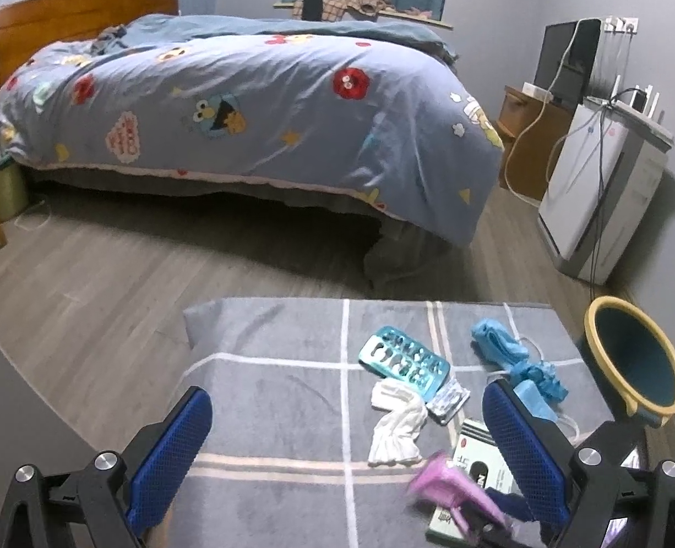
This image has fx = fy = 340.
Can you tell me whether pixel (x=217, y=17) or pixel (x=581, y=185) is closer to the camera? Answer in JSON.
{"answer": "pixel (x=581, y=185)"}
How much distance lies between pixel (x=217, y=17) and pixel (x=459, y=17), point to point, in centimetres? Answer in JSON.
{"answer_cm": 225.4}
Now find how far pixel (x=308, y=505) is from pixel (x=261, y=136). (in centimetres) Answer in JSON.
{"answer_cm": 71.6}
Of pixel (x=261, y=136) and pixel (x=401, y=9), which lies nearer to the camera? Answer in JSON.
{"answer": "pixel (x=261, y=136)"}
I want to know how far pixel (x=308, y=505) is from the camera. (in centimetres) Answer in JSON.
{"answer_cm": 24.8}
